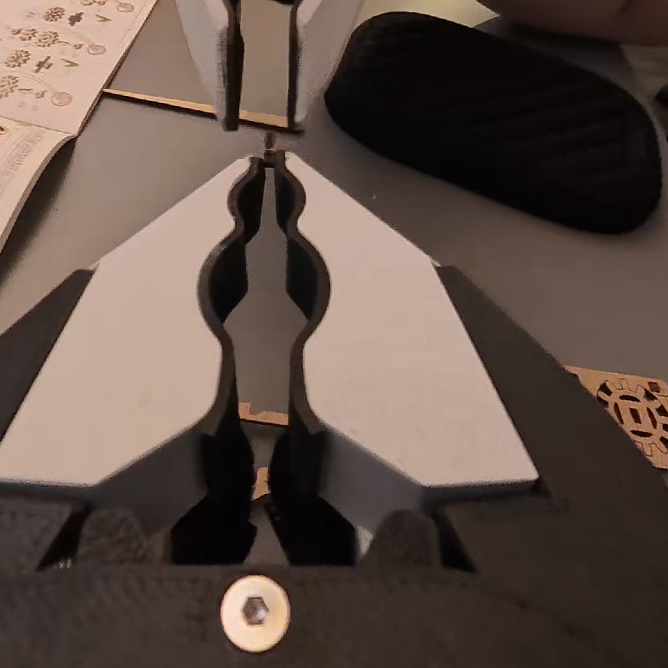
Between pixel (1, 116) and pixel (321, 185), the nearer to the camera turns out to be pixel (321, 185).
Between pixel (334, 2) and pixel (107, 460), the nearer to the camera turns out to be pixel (107, 460).
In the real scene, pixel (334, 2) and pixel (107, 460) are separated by 0.125m, point to point.
